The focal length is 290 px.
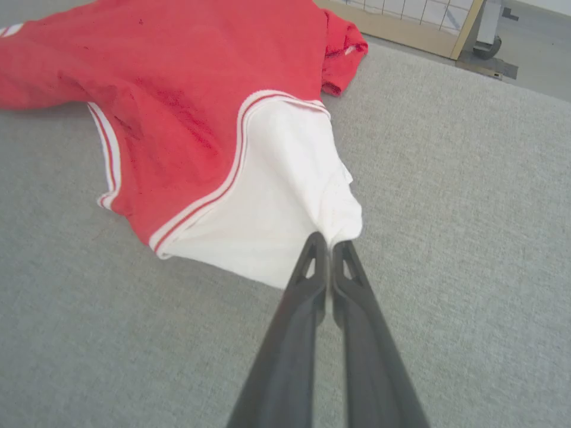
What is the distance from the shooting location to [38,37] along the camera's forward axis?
27.4cm

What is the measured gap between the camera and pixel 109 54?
24.6cm

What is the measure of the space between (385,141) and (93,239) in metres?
0.244

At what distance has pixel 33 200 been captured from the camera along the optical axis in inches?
10.20

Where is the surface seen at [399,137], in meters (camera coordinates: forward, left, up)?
(0.241, -0.097, 0.065)

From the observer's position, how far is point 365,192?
0.223 metres

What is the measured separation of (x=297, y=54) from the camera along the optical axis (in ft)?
0.770

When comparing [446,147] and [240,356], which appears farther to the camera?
[446,147]

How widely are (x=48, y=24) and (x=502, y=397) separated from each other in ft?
1.570

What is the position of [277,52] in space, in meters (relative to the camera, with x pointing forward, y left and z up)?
(0.237, 0.006, 0.130)

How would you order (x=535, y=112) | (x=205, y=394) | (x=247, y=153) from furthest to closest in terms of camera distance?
(x=535, y=112)
(x=205, y=394)
(x=247, y=153)

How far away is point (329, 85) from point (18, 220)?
11.18 inches

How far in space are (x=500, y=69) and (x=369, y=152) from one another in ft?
2.371

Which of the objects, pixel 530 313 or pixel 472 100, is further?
pixel 472 100

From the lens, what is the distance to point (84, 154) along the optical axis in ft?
0.881

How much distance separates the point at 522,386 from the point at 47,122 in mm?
433

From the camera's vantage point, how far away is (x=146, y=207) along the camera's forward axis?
0.204m

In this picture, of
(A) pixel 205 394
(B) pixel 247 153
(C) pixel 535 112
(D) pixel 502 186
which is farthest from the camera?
(C) pixel 535 112

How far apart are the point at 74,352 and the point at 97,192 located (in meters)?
0.120

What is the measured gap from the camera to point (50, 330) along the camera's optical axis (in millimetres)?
223

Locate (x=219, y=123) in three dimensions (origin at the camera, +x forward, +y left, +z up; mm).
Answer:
(206, 45, 62)

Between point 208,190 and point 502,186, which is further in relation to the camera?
point 502,186

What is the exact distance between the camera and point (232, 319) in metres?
0.203
